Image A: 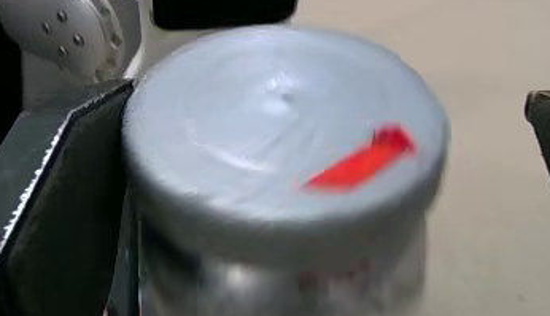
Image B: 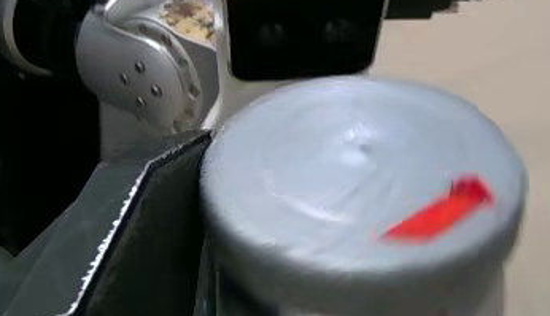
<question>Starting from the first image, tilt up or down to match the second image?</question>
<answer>Up.</answer>
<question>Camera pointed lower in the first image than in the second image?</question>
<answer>Yes.</answer>
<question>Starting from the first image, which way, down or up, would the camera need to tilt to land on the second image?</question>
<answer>Up.</answer>
